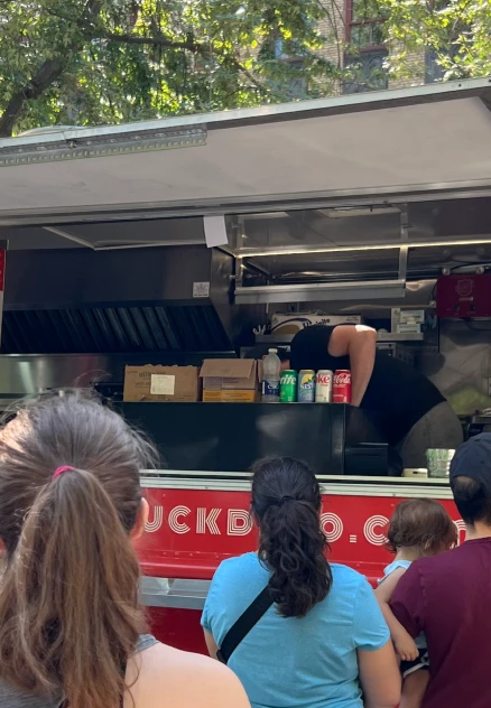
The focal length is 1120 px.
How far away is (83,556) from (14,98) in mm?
11430

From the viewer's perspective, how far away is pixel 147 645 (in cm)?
130

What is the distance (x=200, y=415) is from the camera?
509cm

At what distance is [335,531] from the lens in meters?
4.04

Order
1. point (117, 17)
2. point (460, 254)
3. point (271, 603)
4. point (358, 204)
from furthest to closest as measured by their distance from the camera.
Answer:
point (117, 17) → point (460, 254) → point (358, 204) → point (271, 603)

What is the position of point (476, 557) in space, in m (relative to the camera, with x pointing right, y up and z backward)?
(0.67, -0.59, -3.26)

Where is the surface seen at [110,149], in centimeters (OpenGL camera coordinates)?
(-49, 74, -408)

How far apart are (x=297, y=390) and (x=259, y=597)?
213 cm

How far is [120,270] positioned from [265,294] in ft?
2.94

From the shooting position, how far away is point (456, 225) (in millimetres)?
5443

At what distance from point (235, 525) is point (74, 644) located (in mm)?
3087

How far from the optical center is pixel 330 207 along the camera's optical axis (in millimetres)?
5114

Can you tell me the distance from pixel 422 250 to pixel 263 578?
3426 mm

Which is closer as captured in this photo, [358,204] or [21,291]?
[358,204]

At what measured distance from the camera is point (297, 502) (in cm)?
305

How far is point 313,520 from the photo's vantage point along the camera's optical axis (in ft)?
9.96

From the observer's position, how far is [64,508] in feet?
4.10

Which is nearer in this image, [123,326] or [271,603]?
[271,603]

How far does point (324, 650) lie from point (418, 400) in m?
3.25

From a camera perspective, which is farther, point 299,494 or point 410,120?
point 410,120

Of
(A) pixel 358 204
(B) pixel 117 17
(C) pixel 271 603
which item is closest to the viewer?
(C) pixel 271 603

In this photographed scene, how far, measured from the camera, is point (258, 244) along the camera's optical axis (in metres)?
6.09

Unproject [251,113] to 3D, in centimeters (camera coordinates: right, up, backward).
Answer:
(2, 76, -359)
